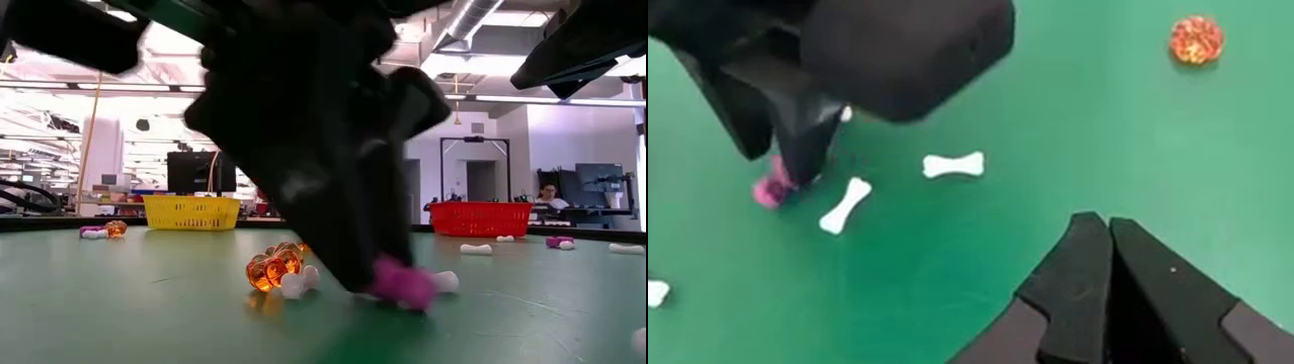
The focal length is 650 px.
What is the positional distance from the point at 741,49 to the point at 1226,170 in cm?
18.5

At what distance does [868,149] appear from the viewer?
0.960ft

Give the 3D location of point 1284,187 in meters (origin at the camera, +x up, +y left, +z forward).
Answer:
(-0.003, -0.124, 0.246)

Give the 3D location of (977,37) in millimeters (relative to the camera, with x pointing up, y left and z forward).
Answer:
(40, -2, 177)

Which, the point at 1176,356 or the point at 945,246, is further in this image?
the point at 945,246

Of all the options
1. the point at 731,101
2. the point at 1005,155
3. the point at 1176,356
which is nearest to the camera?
the point at 1176,356

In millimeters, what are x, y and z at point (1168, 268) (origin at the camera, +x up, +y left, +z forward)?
(-11, -26, 83)

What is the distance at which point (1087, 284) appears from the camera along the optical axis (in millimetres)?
79

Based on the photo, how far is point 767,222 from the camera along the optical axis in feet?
0.921

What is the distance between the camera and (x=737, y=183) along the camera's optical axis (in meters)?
0.294

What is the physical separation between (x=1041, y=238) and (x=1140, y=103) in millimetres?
77

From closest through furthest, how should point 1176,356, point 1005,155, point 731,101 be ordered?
point 1176,356, point 731,101, point 1005,155

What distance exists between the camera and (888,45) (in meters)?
0.174

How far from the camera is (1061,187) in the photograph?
26.5cm

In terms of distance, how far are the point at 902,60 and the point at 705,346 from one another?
0.485ft

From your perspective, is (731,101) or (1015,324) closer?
(1015,324)

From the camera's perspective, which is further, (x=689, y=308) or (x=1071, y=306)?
(x=689, y=308)

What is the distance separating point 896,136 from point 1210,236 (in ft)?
0.459

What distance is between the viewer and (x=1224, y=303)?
73 millimetres

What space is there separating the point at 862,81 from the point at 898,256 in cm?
10.3

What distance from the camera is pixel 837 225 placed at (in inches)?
10.72

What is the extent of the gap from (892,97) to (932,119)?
123 millimetres

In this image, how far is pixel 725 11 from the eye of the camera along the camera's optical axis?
20.2 cm
